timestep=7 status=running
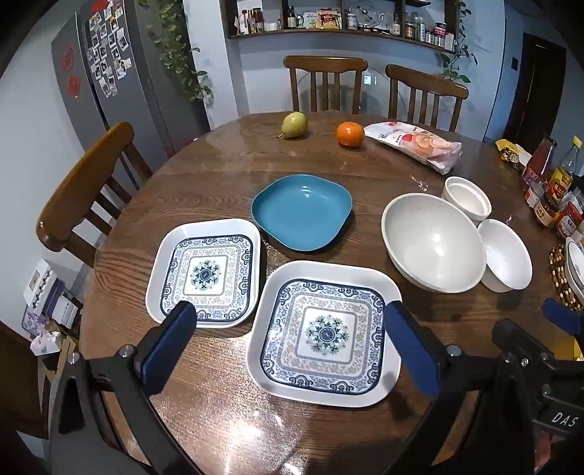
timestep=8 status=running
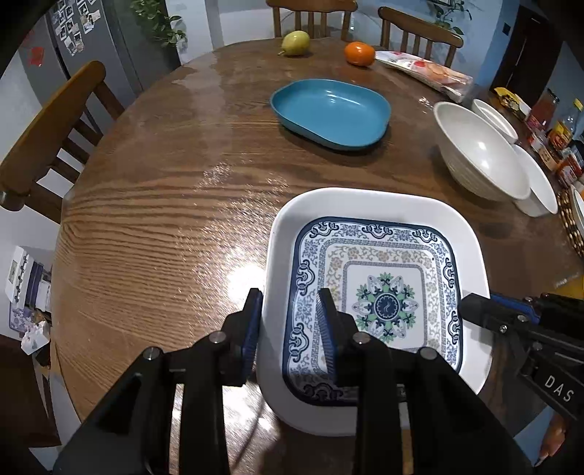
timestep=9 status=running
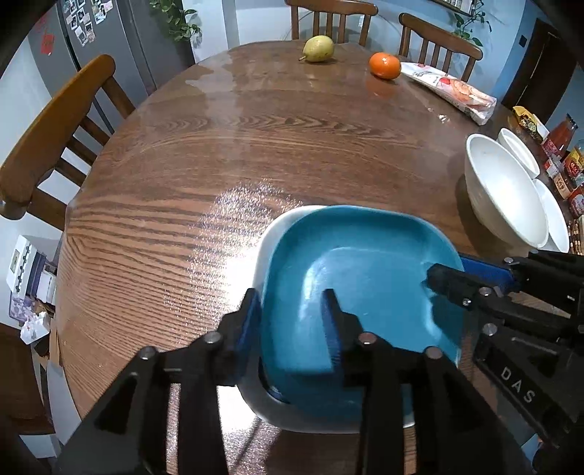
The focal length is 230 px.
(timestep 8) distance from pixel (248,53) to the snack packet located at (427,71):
38.3 centimeters
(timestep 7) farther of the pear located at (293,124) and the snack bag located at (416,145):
The pear
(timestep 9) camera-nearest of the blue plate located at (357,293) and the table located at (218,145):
The blue plate
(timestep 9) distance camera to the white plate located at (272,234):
14.2 centimeters
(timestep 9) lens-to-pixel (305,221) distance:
13.9 centimeters
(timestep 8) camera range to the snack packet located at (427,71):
28.5 centimeters
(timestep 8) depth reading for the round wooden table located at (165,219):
17.8 centimeters
